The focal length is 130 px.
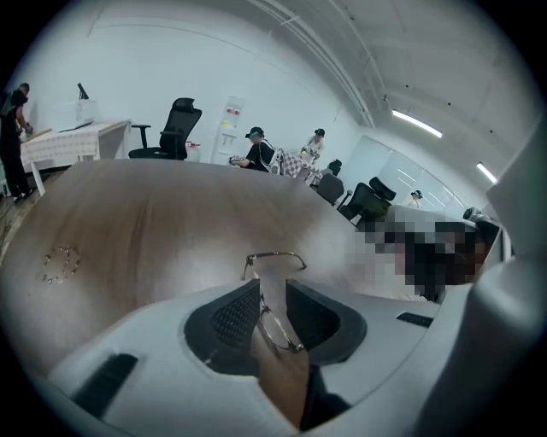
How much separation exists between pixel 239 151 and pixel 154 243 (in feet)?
7.869

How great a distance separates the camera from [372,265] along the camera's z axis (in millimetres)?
404

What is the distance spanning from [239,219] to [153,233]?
0.191 m

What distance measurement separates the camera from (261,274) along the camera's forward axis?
0.741ft

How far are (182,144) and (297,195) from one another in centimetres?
139.3

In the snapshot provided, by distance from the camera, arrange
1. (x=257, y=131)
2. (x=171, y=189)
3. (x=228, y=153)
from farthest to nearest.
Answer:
(x=228, y=153), (x=257, y=131), (x=171, y=189)

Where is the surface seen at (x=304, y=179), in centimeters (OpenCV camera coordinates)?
(65.8, -74.9, 258.8)

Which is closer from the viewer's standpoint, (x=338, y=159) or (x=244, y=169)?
(x=244, y=169)

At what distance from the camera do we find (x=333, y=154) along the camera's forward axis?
3527 mm

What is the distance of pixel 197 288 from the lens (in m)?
0.161

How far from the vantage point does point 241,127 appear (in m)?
1.924

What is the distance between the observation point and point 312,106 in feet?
7.349

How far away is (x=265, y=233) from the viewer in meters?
0.320

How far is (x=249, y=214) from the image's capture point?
1.152ft

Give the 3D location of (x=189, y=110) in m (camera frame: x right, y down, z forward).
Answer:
(-0.926, -1.169, 1.045)

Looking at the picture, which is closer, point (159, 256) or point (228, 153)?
point (159, 256)

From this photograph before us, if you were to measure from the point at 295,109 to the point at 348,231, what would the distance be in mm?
2723

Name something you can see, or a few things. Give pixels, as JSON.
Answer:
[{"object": "glasses", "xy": [275, 255]}]
